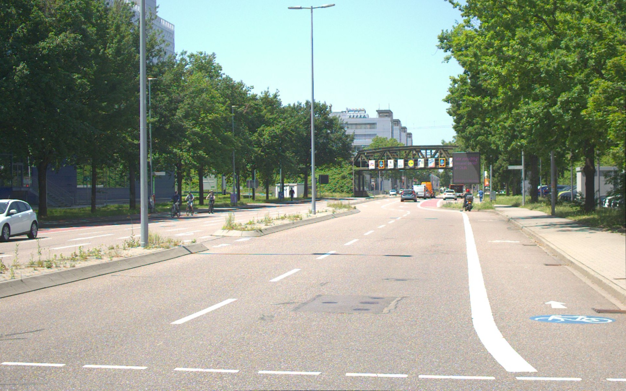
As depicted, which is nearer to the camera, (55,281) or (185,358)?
(185,358)

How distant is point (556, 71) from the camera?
35226 mm

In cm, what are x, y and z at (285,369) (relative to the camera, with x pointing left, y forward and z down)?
(22, 946, 149)

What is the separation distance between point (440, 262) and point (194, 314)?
11443 millimetres

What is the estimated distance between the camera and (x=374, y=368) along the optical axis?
9.62 meters

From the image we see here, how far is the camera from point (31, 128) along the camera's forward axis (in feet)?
207

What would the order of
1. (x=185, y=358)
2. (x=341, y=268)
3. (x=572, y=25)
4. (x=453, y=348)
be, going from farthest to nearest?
(x=572, y=25) > (x=341, y=268) > (x=453, y=348) > (x=185, y=358)

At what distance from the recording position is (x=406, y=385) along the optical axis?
28.8 feet

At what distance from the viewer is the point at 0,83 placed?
5911 cm

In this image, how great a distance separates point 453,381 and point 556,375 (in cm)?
95

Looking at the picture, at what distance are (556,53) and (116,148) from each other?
46.9m

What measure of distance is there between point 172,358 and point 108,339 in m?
1.43

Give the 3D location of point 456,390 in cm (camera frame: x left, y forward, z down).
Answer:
(-111, 856, 152)

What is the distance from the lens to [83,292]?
16.2m

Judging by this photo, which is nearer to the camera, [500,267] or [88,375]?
[88,375]

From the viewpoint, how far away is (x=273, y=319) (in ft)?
43.6

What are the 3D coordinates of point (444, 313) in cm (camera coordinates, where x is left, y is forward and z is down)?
(-169, 1409, 153)

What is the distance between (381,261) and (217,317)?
35.3 ft

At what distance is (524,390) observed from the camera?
8.47 meters

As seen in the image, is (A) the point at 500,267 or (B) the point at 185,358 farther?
(A) the point at 500,267

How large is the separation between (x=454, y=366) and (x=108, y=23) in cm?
6462

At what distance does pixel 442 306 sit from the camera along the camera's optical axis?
593 inches

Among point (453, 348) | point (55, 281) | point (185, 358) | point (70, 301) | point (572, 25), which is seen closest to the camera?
point (185, 358)
